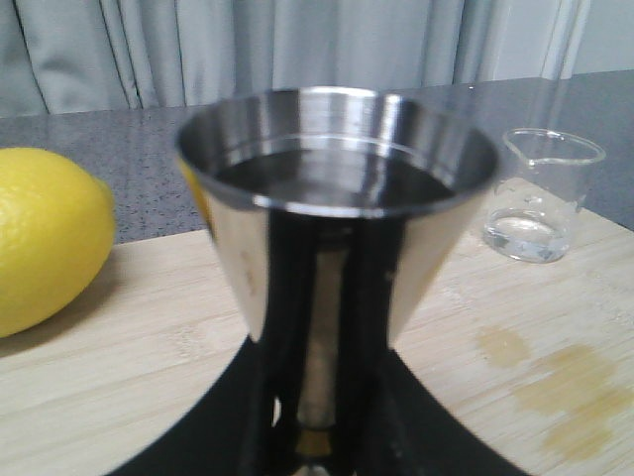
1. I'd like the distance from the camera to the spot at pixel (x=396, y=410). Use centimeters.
8 cm
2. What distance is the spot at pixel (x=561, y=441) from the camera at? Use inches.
7 in
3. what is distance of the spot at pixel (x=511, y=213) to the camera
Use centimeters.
26 cm
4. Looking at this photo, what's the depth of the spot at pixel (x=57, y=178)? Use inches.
7 in
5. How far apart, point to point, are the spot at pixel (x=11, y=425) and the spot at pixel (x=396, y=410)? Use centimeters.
14 cm
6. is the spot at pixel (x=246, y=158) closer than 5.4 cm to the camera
no
